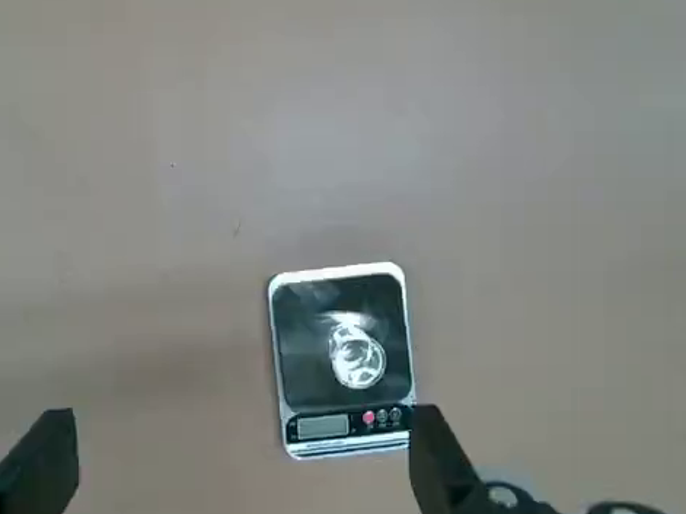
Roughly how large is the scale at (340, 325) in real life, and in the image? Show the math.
Physical span ≈ 20.1 cm
Edges: (334, 268), (352, 454)
Apparent span = √((352 - 334)² + (454 - 268)²) = 187 px
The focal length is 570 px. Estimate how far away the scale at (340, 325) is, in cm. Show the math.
Depth = focal length · physical span / apparent span = 570 · 20.1 / 187 = 61.3 cm
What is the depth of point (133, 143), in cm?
60.9
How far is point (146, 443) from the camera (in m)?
0.614
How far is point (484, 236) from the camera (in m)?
0.624
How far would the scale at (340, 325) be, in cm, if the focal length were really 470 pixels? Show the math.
Depth = focal length · physical span / apparent span = 470 · 20.1 / 187 = 50.5 cm
